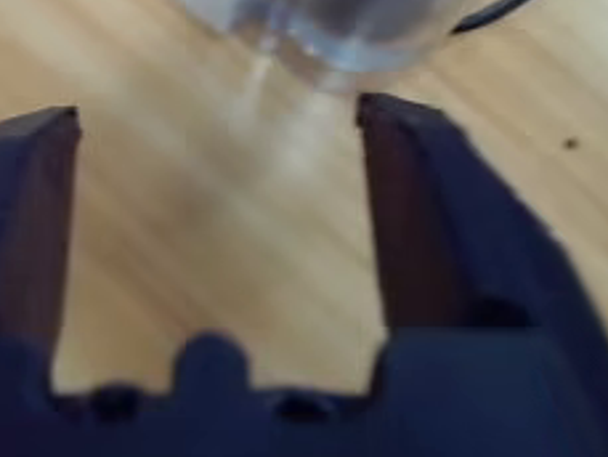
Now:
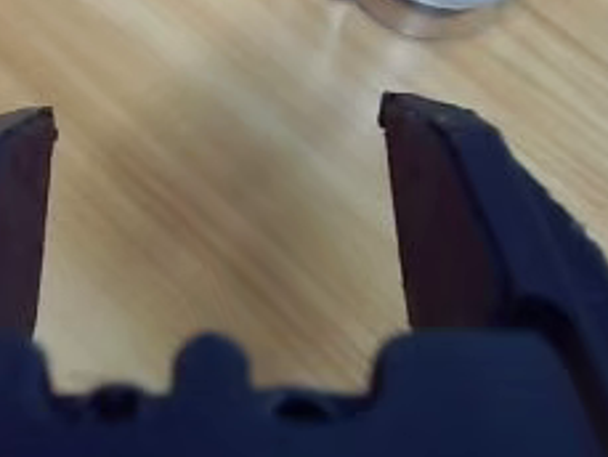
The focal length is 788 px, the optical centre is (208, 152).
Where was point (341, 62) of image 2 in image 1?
[263, 109]
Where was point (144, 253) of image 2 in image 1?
[76, 289]
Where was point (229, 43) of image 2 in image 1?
[160, 91]
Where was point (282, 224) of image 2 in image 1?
[204, 263]
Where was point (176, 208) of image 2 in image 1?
[106, 247]
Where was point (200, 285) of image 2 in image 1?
[127, 319]
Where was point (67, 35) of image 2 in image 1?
[6, 79]
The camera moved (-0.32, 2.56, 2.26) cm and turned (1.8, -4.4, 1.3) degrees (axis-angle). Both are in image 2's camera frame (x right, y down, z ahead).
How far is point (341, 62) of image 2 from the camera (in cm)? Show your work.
Same point in image 1: (263, 109)
Lens distortion: small
With the camera's turn undone = (263, 109) rotated by (-1.8, 4.4, -1.3) degrees = (323, 132)
Disparity in y = 132 - 62 = 70 px
Pixels from centre = 132 - 152 = -20 px
Depth = (focal length × move down - pixels from centre × move ahead) / disparity = (788 × 2.56 - (-20) × 2.26) / 70 = (2017.28 - (-45.2)) / 70 = 2062.48 / 70 = 29.5 cm
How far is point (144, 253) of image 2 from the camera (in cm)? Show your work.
Same point in image 1: (76, 289)
Lens distortion: small
With the camera's turn undone = (76, 289) rotated by (-1.8, 4.4, -1.3) degrees = (140, 315)
Disparity in y = 315 - 253 = 62 px
Pixels from centre = 315 - 152 = 163 px
Depth = (focal length × move down - pixels from centre × move ahead) / disparity = (788 × 2.56 - 163 × 2.26) / 62 = (2017.28 - 368.38) / 62 = 1648.9 / 62 = 26.6 cm
